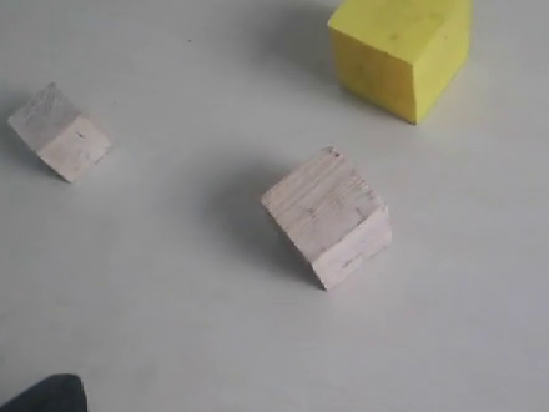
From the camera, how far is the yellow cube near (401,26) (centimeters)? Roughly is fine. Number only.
34
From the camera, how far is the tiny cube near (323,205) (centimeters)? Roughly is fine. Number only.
32
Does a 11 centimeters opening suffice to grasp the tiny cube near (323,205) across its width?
Yes
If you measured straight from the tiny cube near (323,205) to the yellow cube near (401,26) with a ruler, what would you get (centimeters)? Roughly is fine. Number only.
11
